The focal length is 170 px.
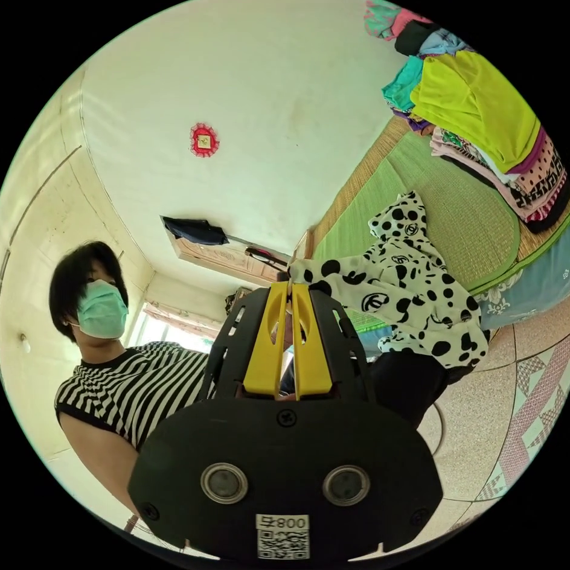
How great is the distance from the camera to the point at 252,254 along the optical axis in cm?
196.2

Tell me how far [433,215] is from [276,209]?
4.182 feet

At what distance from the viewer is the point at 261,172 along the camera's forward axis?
1.10 m

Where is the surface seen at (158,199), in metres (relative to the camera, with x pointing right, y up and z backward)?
(-1.406, 0.947, -1.424)

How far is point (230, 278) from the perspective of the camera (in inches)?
115.30

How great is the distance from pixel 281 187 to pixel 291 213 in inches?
10.52

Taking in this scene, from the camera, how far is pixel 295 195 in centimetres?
123.6

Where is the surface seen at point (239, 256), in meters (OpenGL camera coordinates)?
(-0.647, 0.406, -2.324)

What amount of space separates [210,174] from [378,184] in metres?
1.26

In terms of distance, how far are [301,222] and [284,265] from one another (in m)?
0.63

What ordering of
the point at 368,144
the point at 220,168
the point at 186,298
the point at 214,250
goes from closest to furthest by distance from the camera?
the point at 368,144
the point at 220,168
the point at 214,250
the point at 186,298

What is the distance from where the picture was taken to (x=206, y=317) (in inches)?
137.93

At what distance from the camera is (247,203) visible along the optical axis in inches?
55.14

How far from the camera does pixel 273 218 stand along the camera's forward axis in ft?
4.93

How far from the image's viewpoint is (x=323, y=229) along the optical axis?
4.161 feet

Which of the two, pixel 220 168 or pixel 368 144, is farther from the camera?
pixel 220 168

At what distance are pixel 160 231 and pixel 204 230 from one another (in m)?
0.96

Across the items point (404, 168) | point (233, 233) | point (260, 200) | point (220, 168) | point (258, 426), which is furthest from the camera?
point (233, 233)

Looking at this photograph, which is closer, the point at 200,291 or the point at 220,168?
the point at 220,168

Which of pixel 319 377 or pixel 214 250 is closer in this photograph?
pixel 319 377

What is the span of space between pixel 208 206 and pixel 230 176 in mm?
480

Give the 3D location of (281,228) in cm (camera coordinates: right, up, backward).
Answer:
(-4.0, 55.3, -160.4)

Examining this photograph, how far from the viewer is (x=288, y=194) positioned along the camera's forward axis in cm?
123.4
